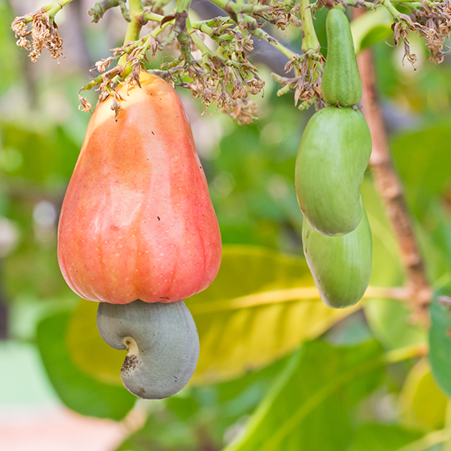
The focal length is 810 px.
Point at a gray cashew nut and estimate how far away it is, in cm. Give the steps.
Location: (151, 345)
Opposite edges: (104, 302), (184, 385)
Size in pixels = sqrt((184 - 104)**2 + (385 - 302)**2) = 115 px
Physical size ~ 3.7 cm
Depth = focal length * physical size / size in pixels = 810 * 3.7 / 115 = 26.1 cm
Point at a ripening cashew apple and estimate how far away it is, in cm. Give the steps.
Location: (142, 231)
Opposite edges: (140, 74), (152, 395)
Size in pixels = sqrt((152 - 140)**2 + (395 - 74)**2) = 321 px
Physical size ~ 10.2 cm
Depth = focal length * physical size / size in pixels = 810 * 10.2 / 321 = 25.7 cm
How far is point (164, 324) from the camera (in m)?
0.257
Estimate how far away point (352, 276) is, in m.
0.267
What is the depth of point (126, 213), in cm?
25.4
